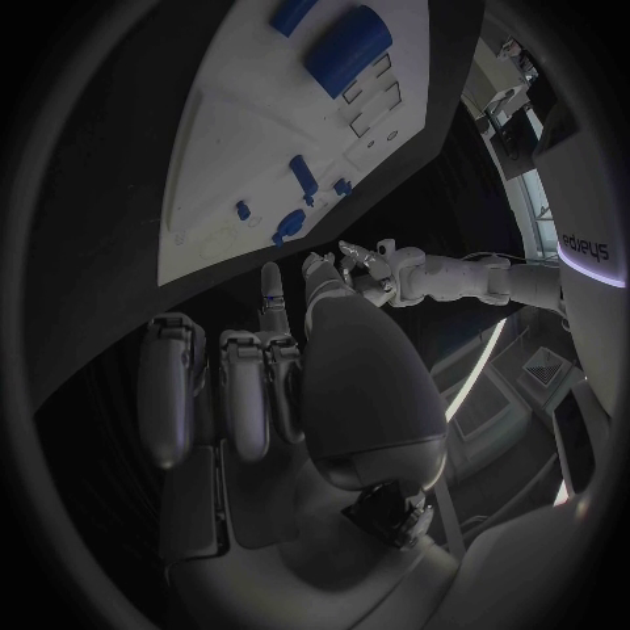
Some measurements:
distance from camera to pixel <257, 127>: 104 mm
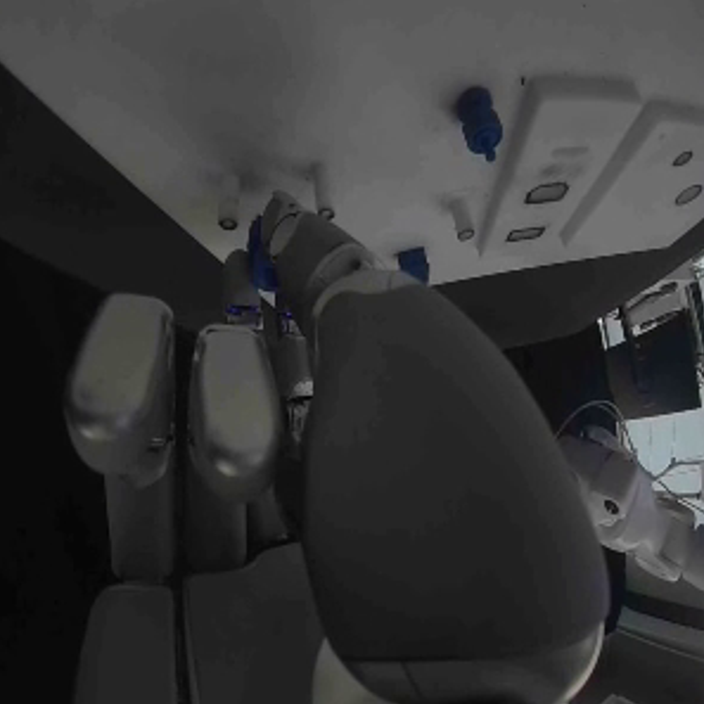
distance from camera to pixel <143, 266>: 170 mm
